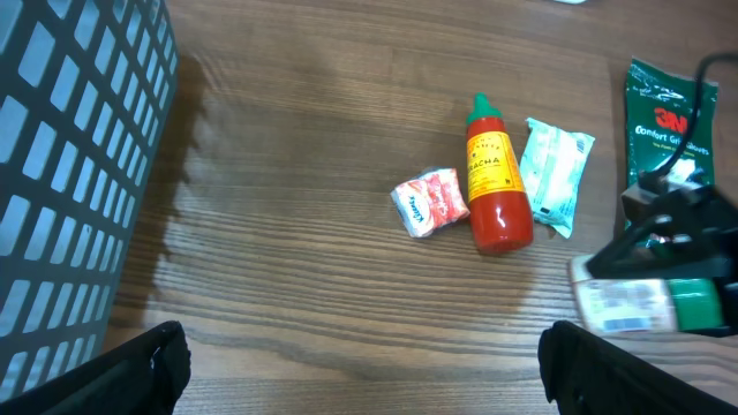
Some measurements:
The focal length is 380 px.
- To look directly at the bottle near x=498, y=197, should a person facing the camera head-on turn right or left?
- left
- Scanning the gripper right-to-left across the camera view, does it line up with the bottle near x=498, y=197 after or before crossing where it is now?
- before
